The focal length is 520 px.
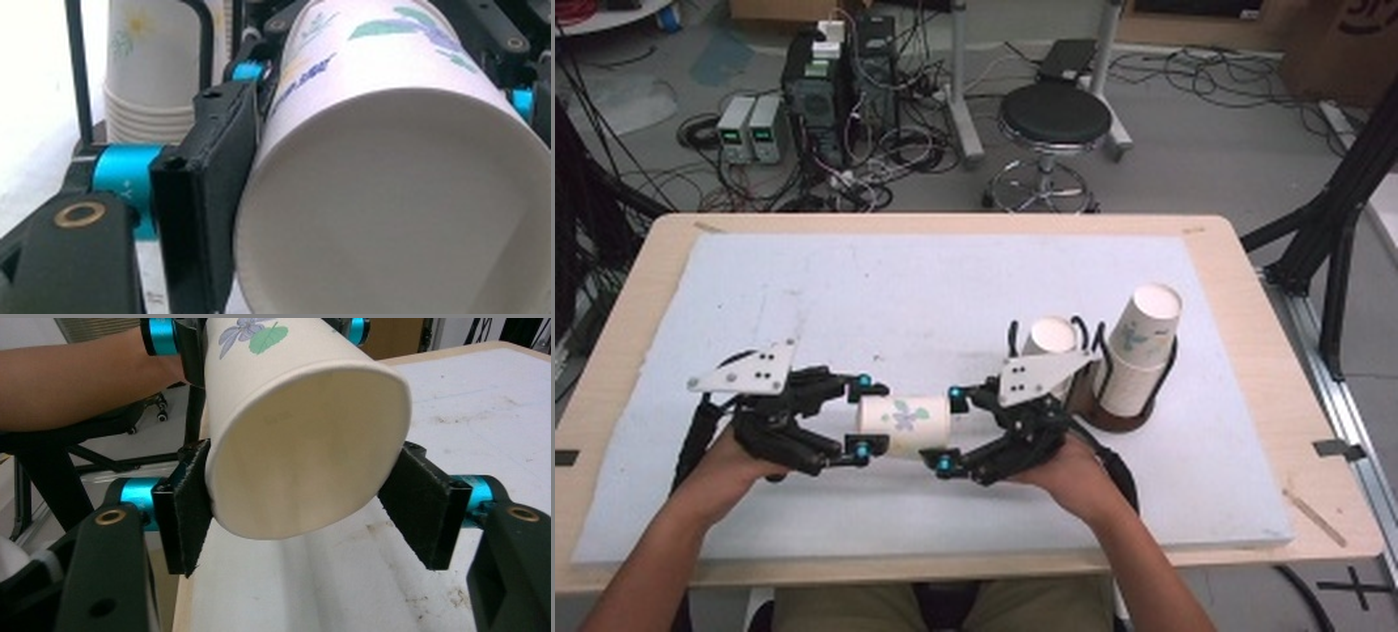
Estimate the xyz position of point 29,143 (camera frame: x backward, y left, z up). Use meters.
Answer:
(-0.347, 0.152, 0.009)

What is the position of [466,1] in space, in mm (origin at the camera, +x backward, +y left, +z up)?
(-178, -70, 57)

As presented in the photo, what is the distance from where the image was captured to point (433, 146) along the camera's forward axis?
0.245ft

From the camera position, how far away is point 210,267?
3.22 inches

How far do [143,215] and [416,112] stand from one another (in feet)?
0.15

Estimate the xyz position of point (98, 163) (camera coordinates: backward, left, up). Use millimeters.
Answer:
(-87, 28, -1)

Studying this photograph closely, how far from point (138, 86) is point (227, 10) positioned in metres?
0.07

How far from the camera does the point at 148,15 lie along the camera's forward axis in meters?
0.26

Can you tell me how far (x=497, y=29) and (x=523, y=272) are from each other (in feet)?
0.37

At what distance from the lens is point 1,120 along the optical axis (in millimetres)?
366

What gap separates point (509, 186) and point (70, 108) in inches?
14.18

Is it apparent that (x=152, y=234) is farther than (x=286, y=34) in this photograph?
No

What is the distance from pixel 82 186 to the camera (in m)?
0.08

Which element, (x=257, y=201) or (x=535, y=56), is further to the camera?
(x=535, y=56)

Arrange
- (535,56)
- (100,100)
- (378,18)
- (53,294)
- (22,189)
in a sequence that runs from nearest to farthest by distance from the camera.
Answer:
(53,294) → (378,18) → (535,56) → (22,189) → (100,100)

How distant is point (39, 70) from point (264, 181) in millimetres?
398

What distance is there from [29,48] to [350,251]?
0.45 m

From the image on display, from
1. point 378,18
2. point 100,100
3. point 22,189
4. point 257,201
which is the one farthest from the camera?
point 100,100

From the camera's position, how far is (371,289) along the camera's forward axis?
0.274ft

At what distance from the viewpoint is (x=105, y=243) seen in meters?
0.07

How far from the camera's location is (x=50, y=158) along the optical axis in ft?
1.10

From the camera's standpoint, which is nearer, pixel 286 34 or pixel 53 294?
pixel 53 294

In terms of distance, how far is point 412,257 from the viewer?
0.08 metres
